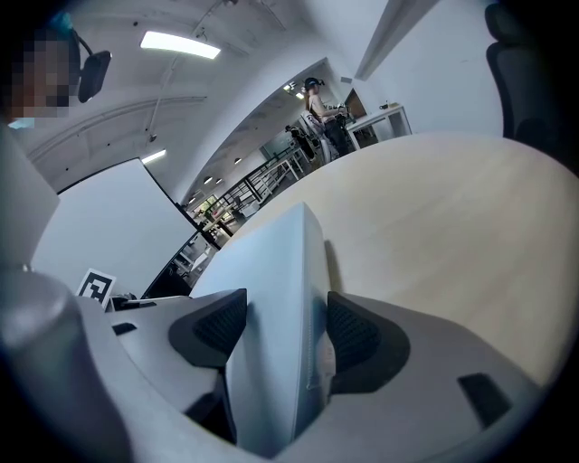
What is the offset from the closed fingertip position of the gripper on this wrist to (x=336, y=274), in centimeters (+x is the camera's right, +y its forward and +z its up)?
(7.6, 6.3, -1.0)

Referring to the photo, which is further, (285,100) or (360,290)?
(285,100)

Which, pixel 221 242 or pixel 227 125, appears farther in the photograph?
pixel 221 242

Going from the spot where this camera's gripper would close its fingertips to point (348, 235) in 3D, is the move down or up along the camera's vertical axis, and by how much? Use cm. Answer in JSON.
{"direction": "up", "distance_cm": 4.0}

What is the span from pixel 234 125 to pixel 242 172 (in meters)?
2.230

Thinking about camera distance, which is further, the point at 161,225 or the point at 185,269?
the point at 185,269

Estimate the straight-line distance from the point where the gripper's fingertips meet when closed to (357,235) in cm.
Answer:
15.3

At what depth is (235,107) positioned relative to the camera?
8.054ft

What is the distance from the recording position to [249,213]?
12.651 feet

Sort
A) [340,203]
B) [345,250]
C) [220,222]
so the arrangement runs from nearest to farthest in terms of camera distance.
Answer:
[345,250]
[340,203]
[220,222]

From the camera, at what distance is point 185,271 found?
3407mm

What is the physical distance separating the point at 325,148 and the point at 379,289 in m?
2.026

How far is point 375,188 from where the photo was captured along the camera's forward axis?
250 millimetres

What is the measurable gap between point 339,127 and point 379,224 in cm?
198.3

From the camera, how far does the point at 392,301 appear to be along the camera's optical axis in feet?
0.335

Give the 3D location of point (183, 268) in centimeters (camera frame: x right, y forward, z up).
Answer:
(-301.2, 338.6, -119.8)

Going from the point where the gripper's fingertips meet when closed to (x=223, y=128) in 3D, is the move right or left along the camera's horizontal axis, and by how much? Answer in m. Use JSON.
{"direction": "left", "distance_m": 1.569}

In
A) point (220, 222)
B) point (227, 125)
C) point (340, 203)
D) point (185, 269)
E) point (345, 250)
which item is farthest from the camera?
point (185, 269)

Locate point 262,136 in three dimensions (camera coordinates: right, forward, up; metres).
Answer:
(-0.838, 4.468, 3.394)

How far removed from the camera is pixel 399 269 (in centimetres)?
11.9

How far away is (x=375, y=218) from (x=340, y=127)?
6.501ft

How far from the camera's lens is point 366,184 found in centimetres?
28.3

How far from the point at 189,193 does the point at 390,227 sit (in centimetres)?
589.7

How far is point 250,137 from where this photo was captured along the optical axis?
4496 millimetres

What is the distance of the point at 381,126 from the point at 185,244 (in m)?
3.473

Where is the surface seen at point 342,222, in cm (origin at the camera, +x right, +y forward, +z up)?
(10.6, 24.2, 1.0)

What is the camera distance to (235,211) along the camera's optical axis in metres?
4.266
